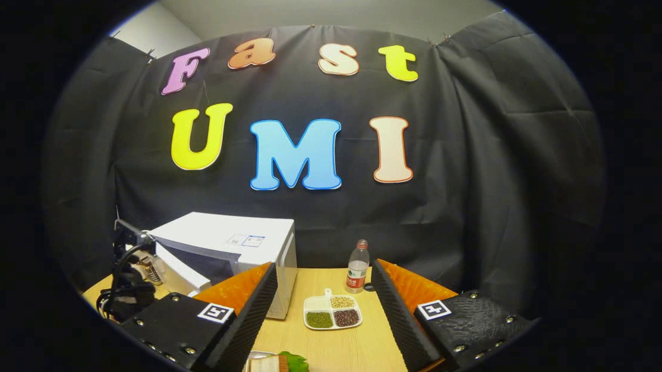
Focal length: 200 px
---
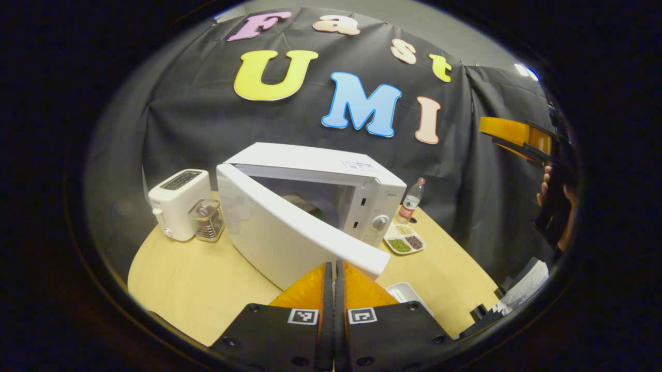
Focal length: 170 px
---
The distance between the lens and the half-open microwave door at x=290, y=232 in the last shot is 18.0 cm.
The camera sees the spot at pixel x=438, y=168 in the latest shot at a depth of 84.7 cm.
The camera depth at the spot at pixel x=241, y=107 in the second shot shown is 51.1 cm.
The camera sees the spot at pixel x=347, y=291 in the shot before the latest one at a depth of 50.7 cm.
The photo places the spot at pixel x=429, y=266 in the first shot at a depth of 68.2 cm.
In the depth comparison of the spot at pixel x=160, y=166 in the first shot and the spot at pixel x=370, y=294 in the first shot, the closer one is the spot at pixel x=370, y=294 in the first shot.
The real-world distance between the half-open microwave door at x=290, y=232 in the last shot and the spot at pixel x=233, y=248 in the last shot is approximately 35.4 cm.
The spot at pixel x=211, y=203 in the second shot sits 43.3 cm from the camera.
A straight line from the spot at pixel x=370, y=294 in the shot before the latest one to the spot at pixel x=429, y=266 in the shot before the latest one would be 36.4 cm long.
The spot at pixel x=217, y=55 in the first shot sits 57.4 cm from the camera.
